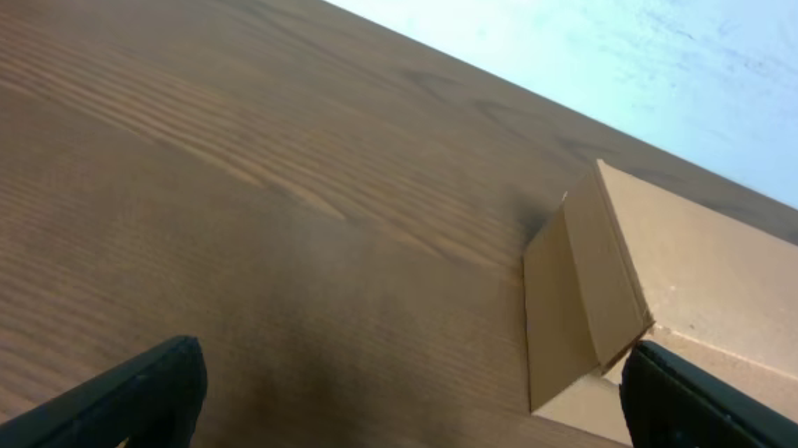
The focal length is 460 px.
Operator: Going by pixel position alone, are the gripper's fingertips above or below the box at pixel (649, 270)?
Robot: Below.
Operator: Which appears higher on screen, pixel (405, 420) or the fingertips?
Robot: The fingertips.
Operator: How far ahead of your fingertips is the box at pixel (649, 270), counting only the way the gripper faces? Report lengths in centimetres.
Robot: 11.4 cm.
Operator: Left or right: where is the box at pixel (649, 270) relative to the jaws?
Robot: Right.
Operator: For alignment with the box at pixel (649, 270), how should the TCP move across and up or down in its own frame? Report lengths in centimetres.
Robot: Right: 11.7 cm and down: 5.5 cm.
